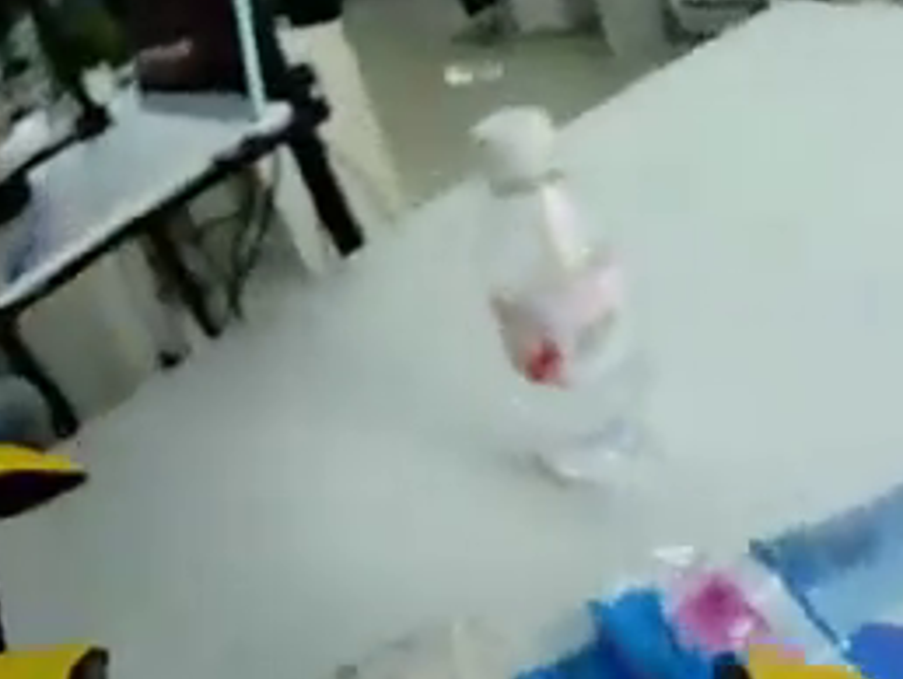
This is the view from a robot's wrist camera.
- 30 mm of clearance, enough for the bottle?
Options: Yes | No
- No
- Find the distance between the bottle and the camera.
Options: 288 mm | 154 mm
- 288 mm
